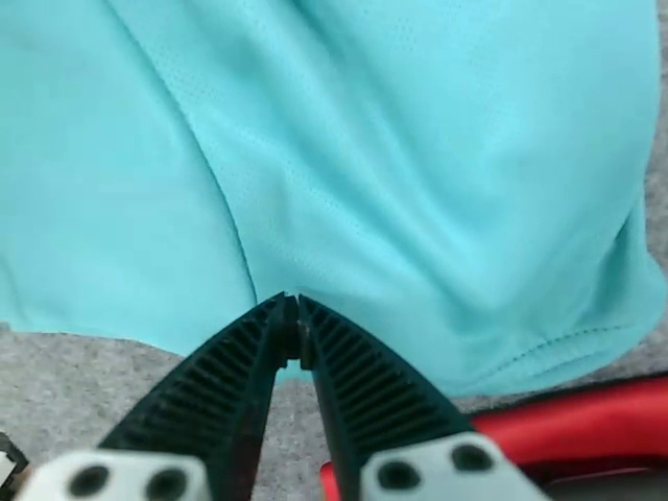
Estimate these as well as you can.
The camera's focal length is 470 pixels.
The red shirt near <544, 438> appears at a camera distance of 171 mm.
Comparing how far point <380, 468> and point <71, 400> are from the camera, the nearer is point <380, 468>.
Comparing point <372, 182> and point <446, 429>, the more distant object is point <372, 182>.
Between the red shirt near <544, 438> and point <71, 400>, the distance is 184 mm.
